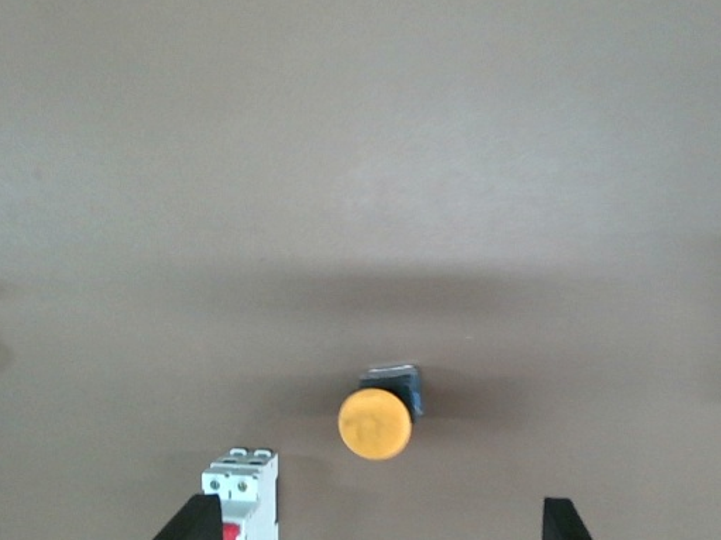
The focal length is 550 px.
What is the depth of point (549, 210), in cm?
34.8
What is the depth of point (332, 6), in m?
0.334
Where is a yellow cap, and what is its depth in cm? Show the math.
Location: (374, 420)
Endpoints: (339, 423), (411, 423)
Span in the image = 411 - 339 = 72 px
True span ≈ 3.9 cm
Depth = focal length × true span / span in the image = 550 × 3.9 / 72 = 29.8 cm
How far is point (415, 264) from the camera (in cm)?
35.6
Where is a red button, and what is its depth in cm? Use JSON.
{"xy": [233, 533], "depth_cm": 31.7}
